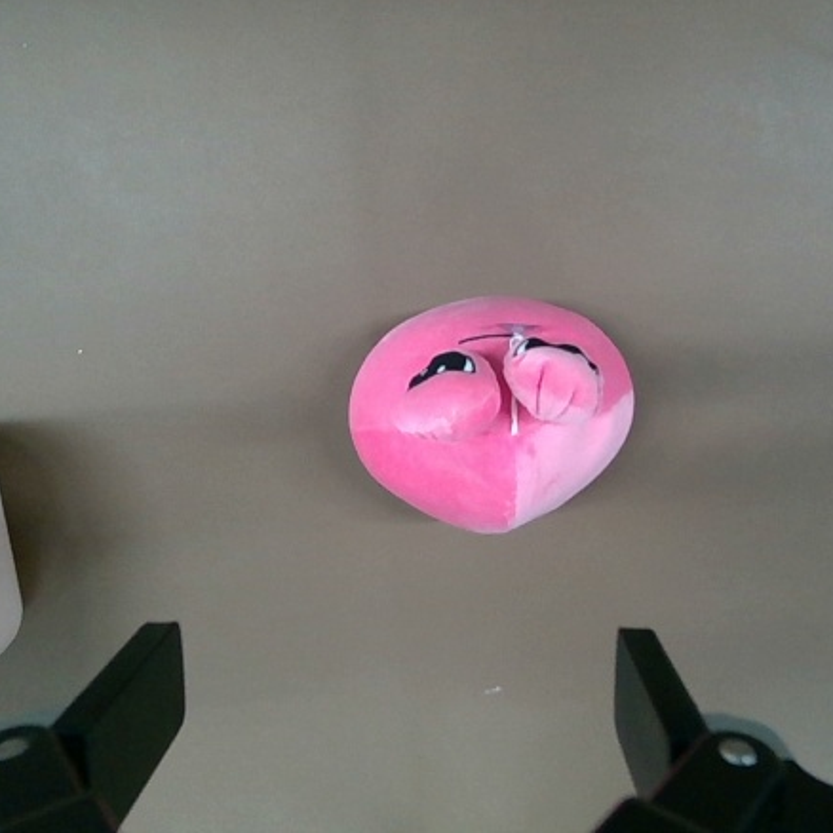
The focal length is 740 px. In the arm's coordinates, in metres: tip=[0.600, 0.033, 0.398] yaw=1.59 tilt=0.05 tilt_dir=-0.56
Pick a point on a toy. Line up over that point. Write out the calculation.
Toy: at (493, 415)
Going straight down, the gripper lands at: (442, 429)
Offset right in the image ≈ 0.026 m
Offset up in the image ≈ 0.005 m
Image right, in the arm's axes = (cos(yaw), sin(yaw)) = (cos(1.59), sin(1.59)) = (-0.019, 1.000)
Image up, in the arm's axes = (-sin(yaw), cos(yaw)) = (-1.000, -0.019)
Move = offset right × image right + offset up × image up = 0.026 × (-0.019, 1.000) + 0.005 × (-1.000, -0.019) = (-0.005, 0.026) m
Target = tip + move = (0.600, 0.033) + (-0.005, 0.026) = (0.595, 0.059) m
Length of the move = √((-0.005)² + 0.026²) = 0.026 m
Already lined up (within 0.02 m)? 0.026 ≥ 0.02, so no
